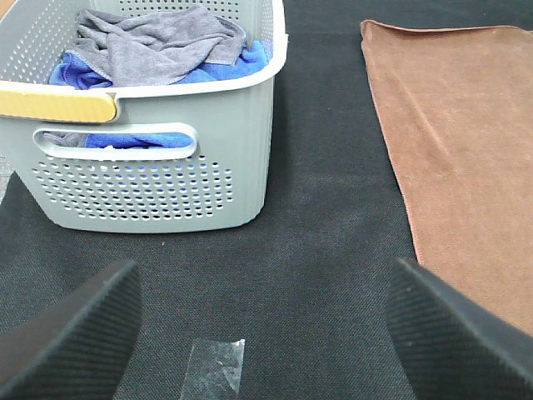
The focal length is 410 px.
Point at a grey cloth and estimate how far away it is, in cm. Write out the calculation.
Pixel: (151, 49)
Endpoints: (67, 50), (244, 42)
Size in pixels = √((244 − 67)² + (50 − 42)²) = 177 px
True size ≈ 22.5 cm
Distance from the camera = focal length × true size ÷ size in pixels = 410 × 22.5 ÷ 177 = 52.1 cm
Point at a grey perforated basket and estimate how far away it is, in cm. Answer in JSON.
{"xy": [208, 185], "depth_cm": 36.8}
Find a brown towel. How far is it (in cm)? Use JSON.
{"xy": [452, 89], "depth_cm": 60.3}
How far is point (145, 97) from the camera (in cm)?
28.3
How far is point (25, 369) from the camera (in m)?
0.066
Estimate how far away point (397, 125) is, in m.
0.551
